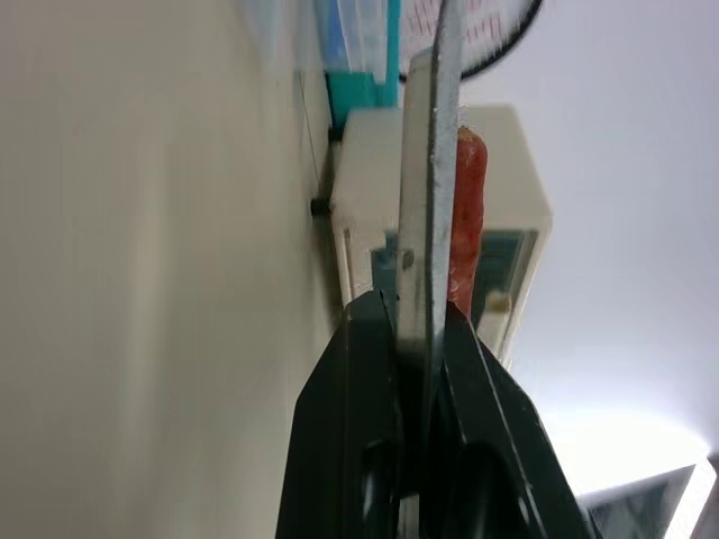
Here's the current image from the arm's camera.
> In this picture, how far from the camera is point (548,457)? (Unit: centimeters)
Roughly 5.8 centimetres from the viewpoint.
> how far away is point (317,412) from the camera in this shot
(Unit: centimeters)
6.1 centimetres or so.
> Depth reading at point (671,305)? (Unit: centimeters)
Estimated at 80.6 centimetres.
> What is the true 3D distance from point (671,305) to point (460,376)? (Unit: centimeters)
About 93.2 centimetres, straight-line.
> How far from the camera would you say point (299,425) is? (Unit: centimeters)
Depth: 6.1 centimetres.
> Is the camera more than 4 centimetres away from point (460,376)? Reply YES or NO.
YES
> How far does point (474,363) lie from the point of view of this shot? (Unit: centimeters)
6.5 centimetres, roughly.
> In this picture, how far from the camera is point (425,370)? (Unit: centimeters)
It's 6.2 centimetres away.
